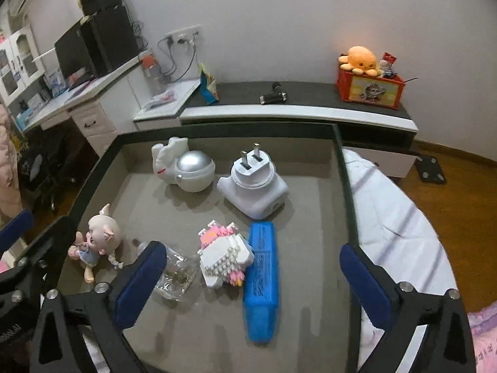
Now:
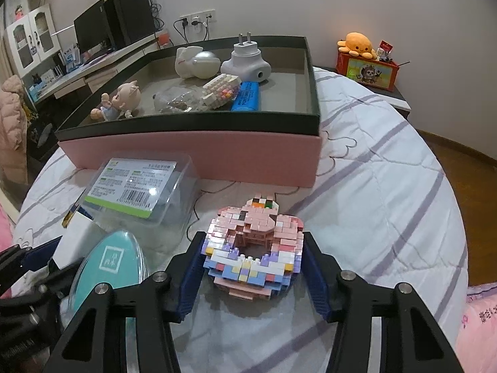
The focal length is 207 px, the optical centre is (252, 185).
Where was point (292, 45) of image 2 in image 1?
[314, 134]
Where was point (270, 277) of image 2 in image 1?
out of view
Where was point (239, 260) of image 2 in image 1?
out of view
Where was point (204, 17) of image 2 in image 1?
[190, 34]
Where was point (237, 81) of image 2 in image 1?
[249, 260]
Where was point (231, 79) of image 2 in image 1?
[241, 257]
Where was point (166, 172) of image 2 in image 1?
out of view
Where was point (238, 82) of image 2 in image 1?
[250, 260]
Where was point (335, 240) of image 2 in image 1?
out of view
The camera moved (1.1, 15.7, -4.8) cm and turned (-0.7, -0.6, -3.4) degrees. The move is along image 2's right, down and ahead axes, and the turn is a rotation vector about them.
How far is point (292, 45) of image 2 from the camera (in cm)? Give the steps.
In image 1: (314, 134)
Lens distortion: too large to triangulate
Estimated depth ≈ 24.9 cm
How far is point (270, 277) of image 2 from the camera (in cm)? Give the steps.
In image 1: out of view, so can't triangulate
Estimated depth ≈ 8.5 cm
